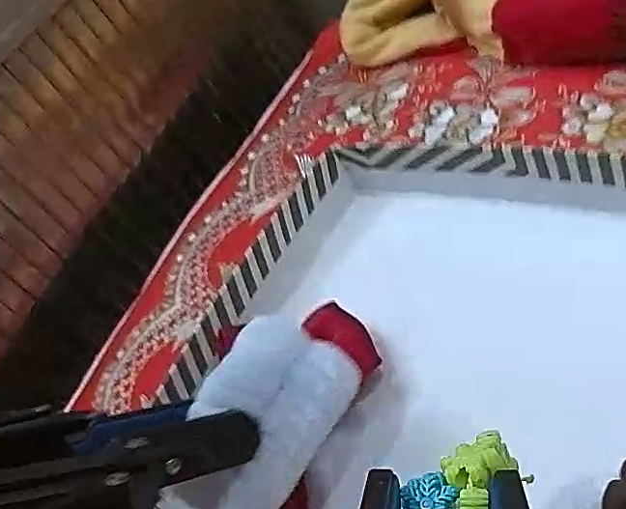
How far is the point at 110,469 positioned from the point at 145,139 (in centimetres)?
47.7

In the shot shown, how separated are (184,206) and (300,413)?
44.1cm

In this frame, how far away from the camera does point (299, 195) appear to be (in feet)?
1.12

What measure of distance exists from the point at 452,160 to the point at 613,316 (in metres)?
0.12

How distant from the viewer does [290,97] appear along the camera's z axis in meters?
0.54

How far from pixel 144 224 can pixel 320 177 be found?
29.1cm

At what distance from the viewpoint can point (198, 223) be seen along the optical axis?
468 millimetres

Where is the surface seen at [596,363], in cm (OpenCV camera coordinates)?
(11.1, 4.2, 21.3)

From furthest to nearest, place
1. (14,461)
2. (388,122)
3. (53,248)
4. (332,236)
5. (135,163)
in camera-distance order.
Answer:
(135,163) → (53,248) → (388,122) → (332,236) → (14,461)

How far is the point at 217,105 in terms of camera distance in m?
0.63

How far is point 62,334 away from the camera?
52.1cm

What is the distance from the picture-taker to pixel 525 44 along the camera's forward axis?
0.36 metres

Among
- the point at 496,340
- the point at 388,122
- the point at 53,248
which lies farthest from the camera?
the point at 53,248

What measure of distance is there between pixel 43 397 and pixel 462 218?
16.35 inches

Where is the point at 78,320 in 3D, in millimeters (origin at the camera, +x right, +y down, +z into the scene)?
(-224, 55, 534)

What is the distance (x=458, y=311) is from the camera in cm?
26.9

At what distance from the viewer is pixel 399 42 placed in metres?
0.46

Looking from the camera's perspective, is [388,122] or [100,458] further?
[388,122]

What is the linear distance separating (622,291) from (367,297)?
0.425 feet

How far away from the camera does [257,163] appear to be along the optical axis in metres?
0.48

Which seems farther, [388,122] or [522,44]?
[388,122]

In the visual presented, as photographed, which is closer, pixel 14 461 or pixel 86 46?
pixel 14 461

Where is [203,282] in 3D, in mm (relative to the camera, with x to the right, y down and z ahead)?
(-76, 18, 409)
